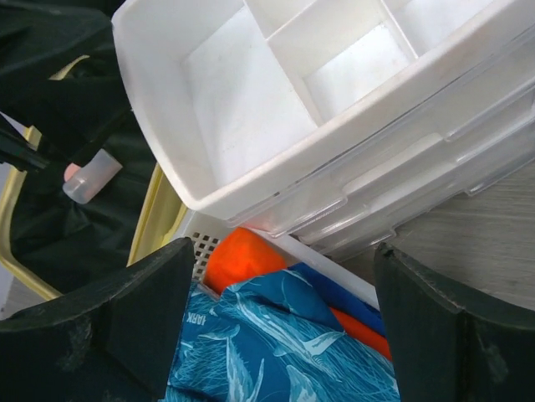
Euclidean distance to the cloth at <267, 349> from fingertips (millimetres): 165
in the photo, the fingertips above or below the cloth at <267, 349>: above
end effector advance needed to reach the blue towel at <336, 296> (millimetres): 50
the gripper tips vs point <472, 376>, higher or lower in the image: higher
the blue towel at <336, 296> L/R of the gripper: right
